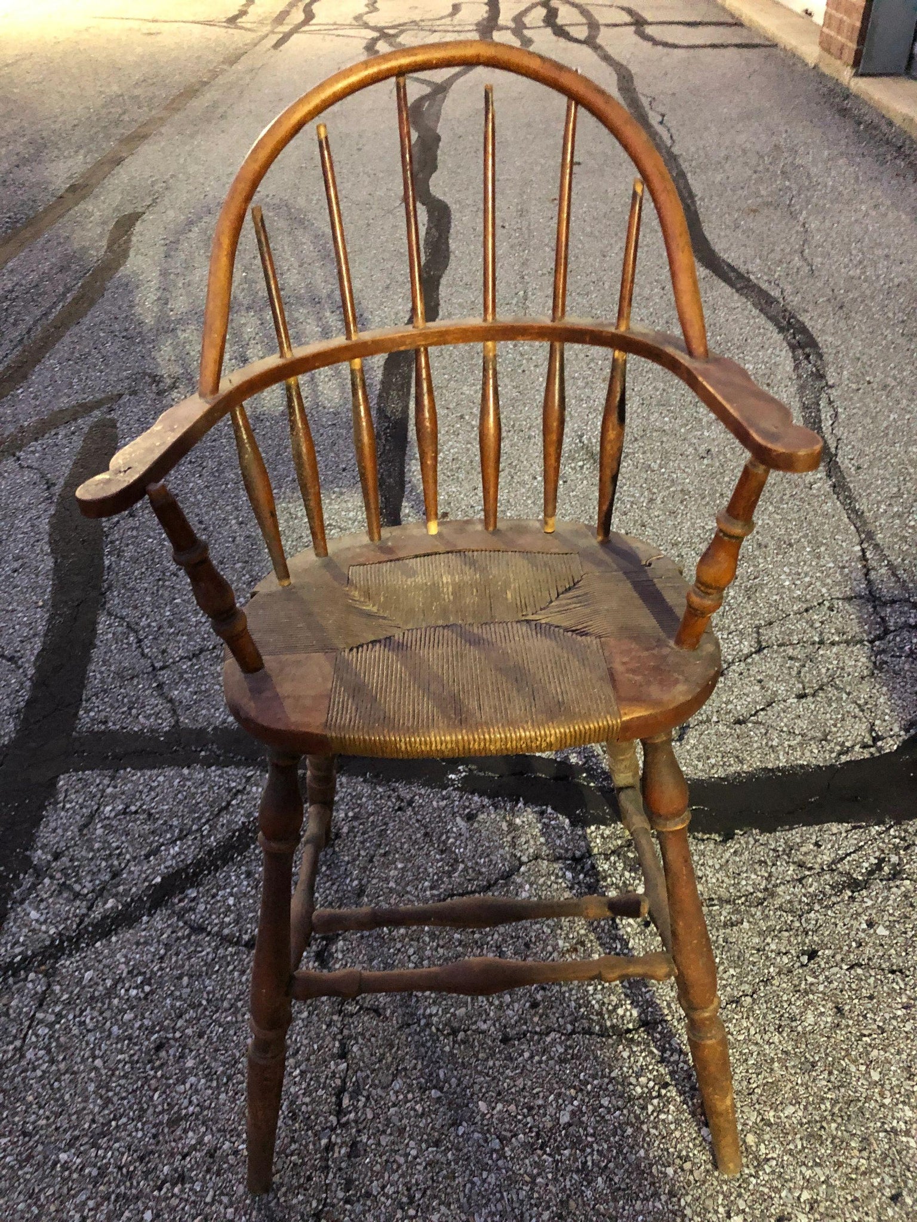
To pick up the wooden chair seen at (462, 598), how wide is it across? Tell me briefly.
Best guess: 0.61 m.
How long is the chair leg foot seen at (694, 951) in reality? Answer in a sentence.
It measures roughly 0.42 m.
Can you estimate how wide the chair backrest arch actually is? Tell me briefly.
Approximately 0.41 m.
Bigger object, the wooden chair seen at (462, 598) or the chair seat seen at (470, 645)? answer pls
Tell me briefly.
Probably the wooden chair.
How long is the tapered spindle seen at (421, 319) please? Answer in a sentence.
I'd guess 0.48 m.
